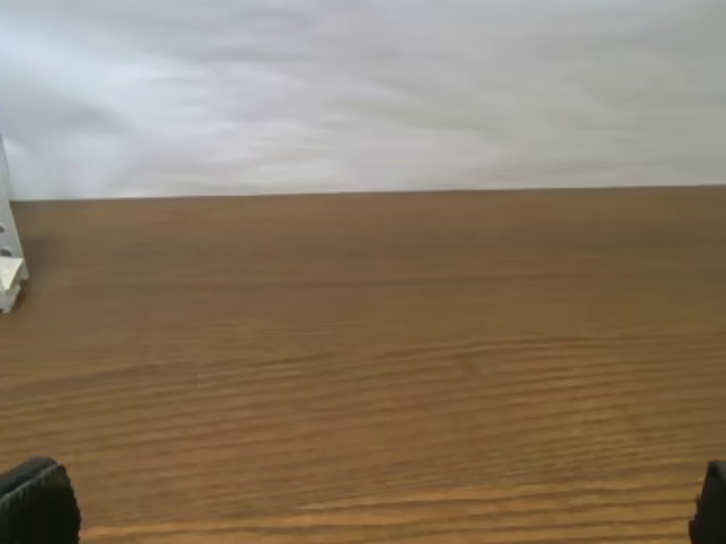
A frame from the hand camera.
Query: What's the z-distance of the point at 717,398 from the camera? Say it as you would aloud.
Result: thirty-eight centimetres
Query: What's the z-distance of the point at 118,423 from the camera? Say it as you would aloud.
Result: thirty-five centimetres
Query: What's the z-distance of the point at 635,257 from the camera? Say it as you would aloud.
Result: fifty-four centimetres
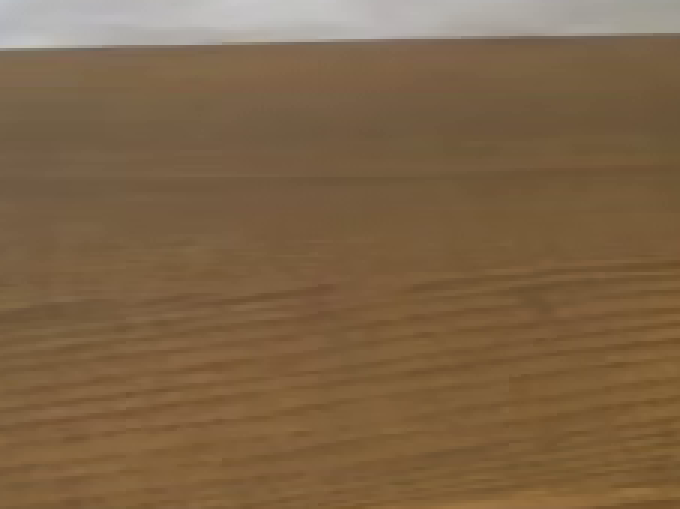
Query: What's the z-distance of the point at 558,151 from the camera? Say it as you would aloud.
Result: fifty-two centimetres
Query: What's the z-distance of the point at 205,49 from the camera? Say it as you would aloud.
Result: sixty-one centimetres
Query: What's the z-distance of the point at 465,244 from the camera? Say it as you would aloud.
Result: forty-four centimetres
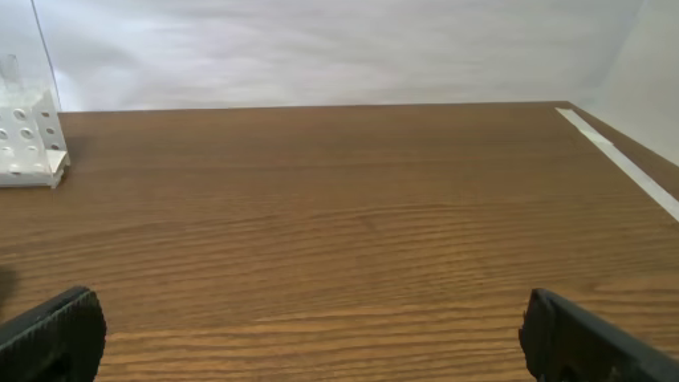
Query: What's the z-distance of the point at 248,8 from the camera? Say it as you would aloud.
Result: fifty-four centimetres
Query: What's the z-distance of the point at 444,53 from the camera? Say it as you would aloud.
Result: sixty-four centimetres
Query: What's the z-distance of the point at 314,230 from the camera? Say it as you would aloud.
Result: forty centimetres
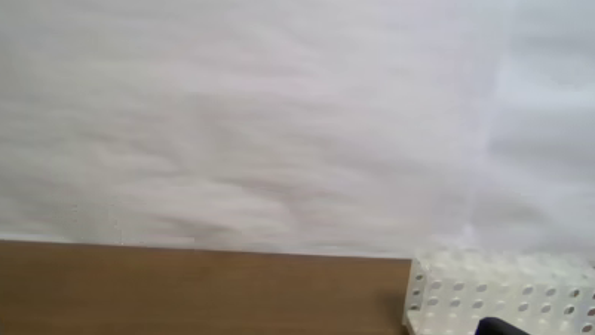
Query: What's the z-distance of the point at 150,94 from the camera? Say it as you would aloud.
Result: fifty-nine centimetres
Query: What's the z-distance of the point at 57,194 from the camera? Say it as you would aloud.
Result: sixty-three centimetres
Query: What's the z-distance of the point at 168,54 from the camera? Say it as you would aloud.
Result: fifty-eight centimetres
